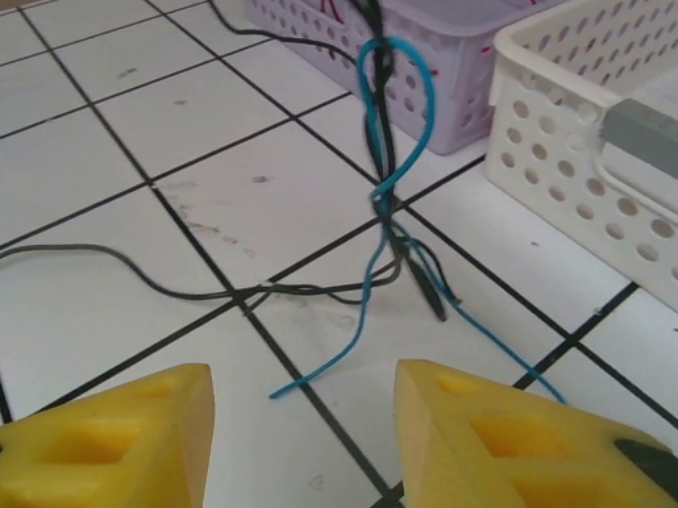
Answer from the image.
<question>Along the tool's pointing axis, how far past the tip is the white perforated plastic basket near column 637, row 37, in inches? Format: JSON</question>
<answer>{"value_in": 9.7}</answer>
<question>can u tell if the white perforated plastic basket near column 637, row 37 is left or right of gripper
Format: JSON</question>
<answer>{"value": "right"}</answer>
